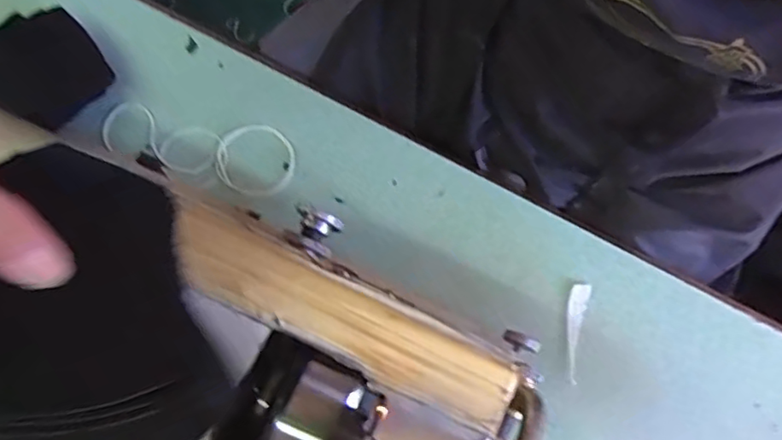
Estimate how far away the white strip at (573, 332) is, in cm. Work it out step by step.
Edge pixels: (586, 283), (569, 382)
Physical size ≈ 7.4 cm
Apparent size = √((586 − 569)² + (382 − 283)²) = 100 px
Focal length ≈ 590 px
Distance from the camera = focal length × physical size ÷ apparent size = 590 × 7.4 ÷ 100 = 43.7 cm
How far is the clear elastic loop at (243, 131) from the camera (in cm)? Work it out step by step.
Edge pixels: (214, 162), (296, 162)
Physical size ≈ 6.4 cm
Apparent size = 296 − 214 = 82 px
Distance from the camera = focal length × physical size ÷ apparent size = 590 × 6.4 ÷ 82 = 46.0 cm
